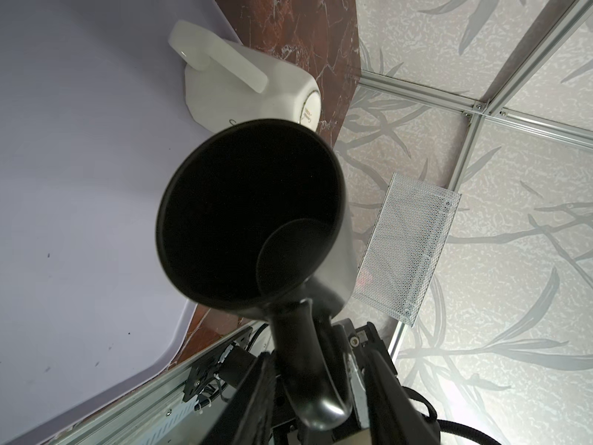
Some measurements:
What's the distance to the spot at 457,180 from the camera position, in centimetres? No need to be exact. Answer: That's 68 centimetres.
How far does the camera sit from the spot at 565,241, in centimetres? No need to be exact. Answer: That's 61 centimetres.
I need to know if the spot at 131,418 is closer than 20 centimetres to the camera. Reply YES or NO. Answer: NO
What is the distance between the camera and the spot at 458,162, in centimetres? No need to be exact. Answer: The depth is 68 centimetres.
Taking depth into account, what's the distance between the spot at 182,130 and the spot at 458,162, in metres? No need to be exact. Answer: Straight line: 0.72 metres.
